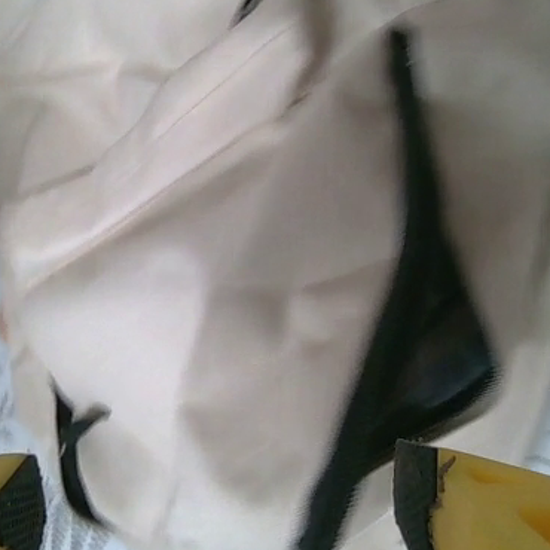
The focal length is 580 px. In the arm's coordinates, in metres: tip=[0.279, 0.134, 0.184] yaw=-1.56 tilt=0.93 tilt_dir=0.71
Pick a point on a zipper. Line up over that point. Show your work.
Zipper: pixel (393, 397)
Spot straight below the gripper: (375, 447)
Offset right in the picture ≈ 0.001 m
Offset up in the picture ≈ 0.012 m
Picture right, in the arm's axes = (cos(yaw), sin(yaw)) = (cos(-1.56), sin(-1.56)) = (0.011, -1.000)
Picture up, in the arm's axes = (-sin(yaw), cos(yaw)) = (1.000, 0.011)
Move = offset right * picture right + offset up * picture up = 0.001 * (0.011, -1.000) + 0.012 * (1.000, 0.011) = (0.012, -0.001) m
Target = tip + move = (0.279, 0.134) + (0.012, -0.001) = (0.291, 0.133) m
Length of the move = sqrt(0.012^2 + (-0.001)^2) = 0.012 m
Lined up before moving (within 0.02 m)? 0.012 < 0.02, so yes
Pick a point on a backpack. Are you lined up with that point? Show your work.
Backpack: pixel (280, 146)
Spot straight below the gripper: (375, 447)
Offset right in the picture ≈ -0.033 m
Offset up in the picture ≈ 0.090 m
Picture right, in the arm's axes = (cos(yaw), sin(yaw)) = (cos(-1.56), sin(-1.56)) = (0.011, -1.000)
Picture up, in the arm's axes = (-sin(yaw), cos(yaw)) = (1.000, 0.011)
Move = offset right * picture right + offset up * picture up = -0.033 * (0.011, -1.000) + 0.090 * (1.000, 0.011) = (0.090, 0.034) m
Target = tip + move = (0.279, 0.134) + (0.090, 0.034) = (0.369, 0.168) m
Length of the move = sqrt(0.090^2 + 0.034^2) = 0.096 m
Lined up (within 0.02 m)? 0.096 >= 0.02, so no
